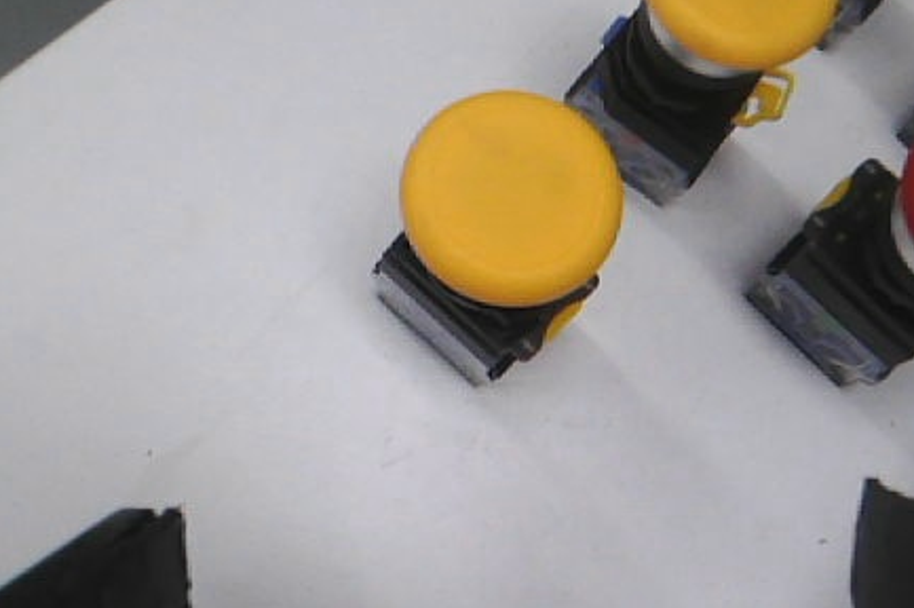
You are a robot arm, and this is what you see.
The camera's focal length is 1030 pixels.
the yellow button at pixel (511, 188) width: 37 millimetres.
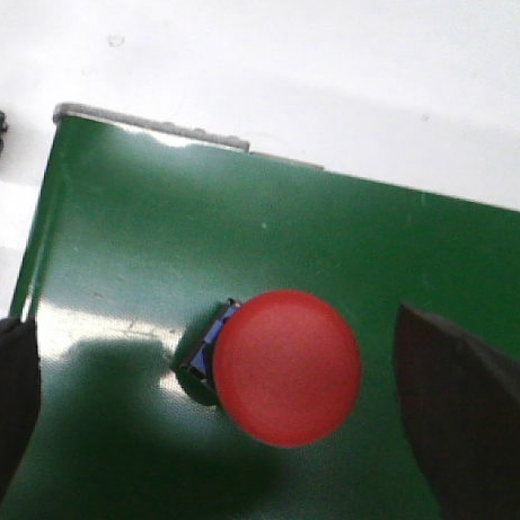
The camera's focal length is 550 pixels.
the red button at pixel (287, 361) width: 39 millimetres.
